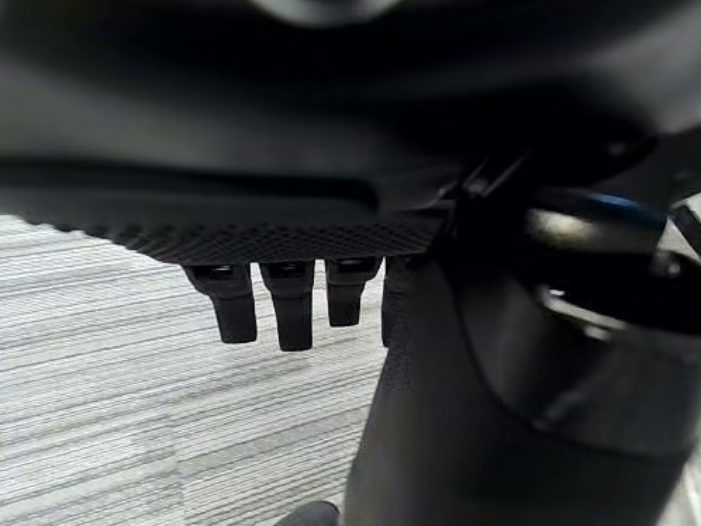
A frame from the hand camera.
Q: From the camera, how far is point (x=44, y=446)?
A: 501 mm
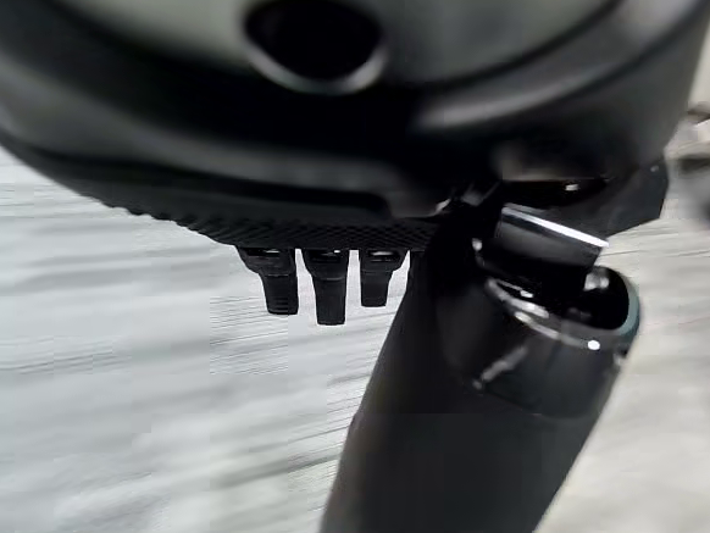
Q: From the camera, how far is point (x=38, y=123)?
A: 55 mm
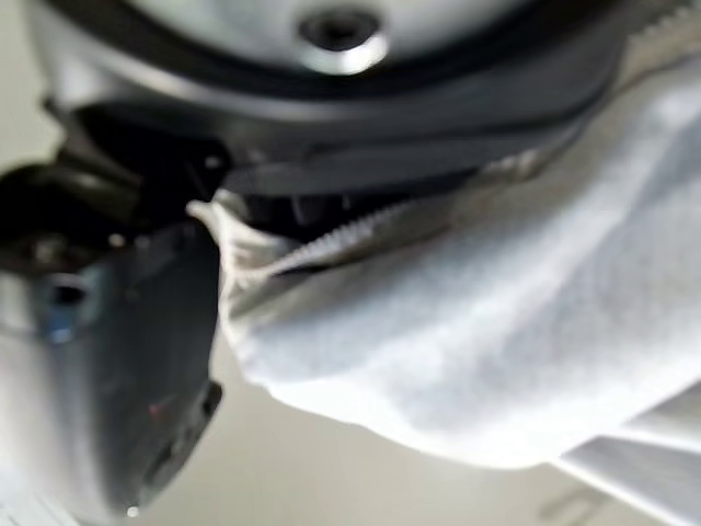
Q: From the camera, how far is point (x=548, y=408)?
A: 86 mm
